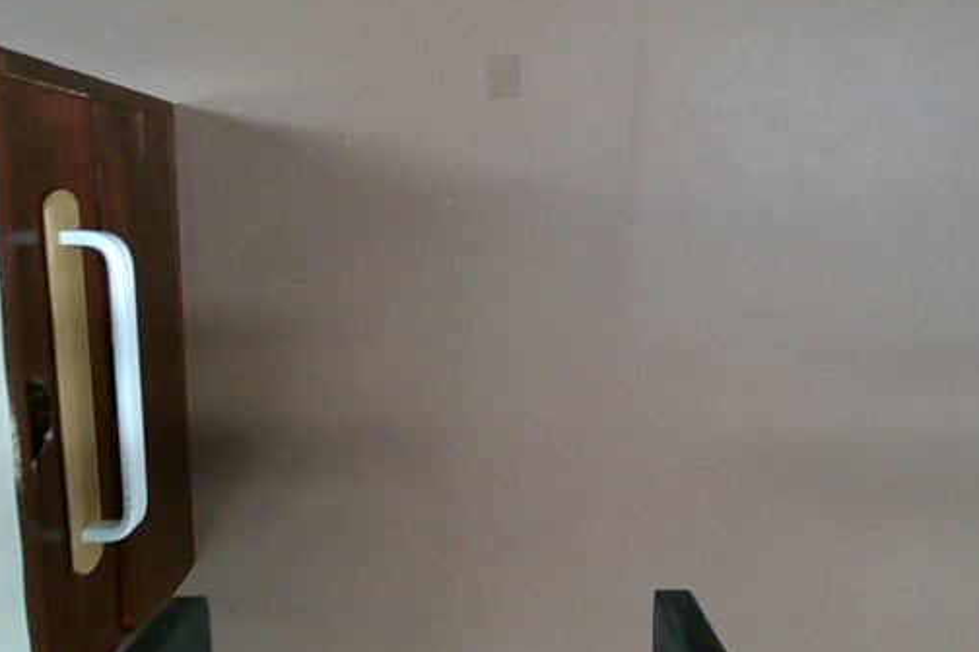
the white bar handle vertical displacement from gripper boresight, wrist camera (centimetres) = 4.2 up
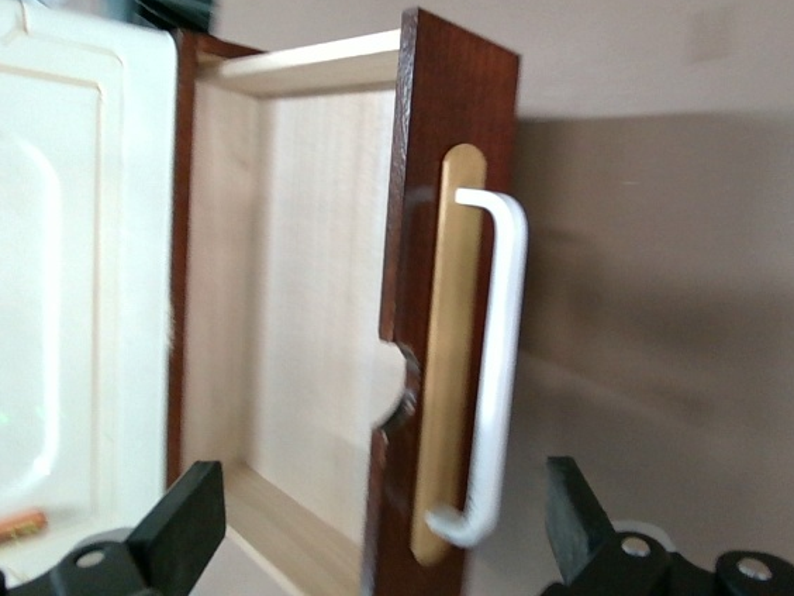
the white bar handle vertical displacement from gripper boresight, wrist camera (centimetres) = 8.2 down
